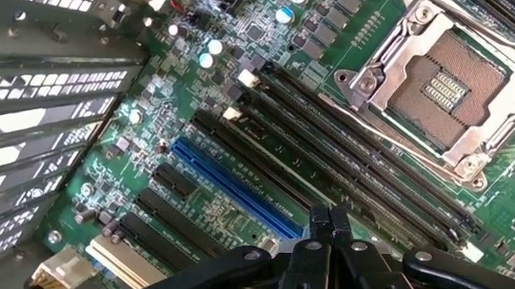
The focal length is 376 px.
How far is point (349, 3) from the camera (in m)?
0.194
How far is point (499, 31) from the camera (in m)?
0.193
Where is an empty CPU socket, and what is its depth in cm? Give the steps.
Pixel: (448, 90)
Opposite edges: (385, 36), (512, 133)
Size in the image = √((512 - 385)² + (133 - 36)²) = 160 px
Physical size ≈ 8.3 cm
Depth = focal length · physical size / size in the image = 376 · 8.3 / 160 = 19.5 cm
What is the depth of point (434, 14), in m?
0.190
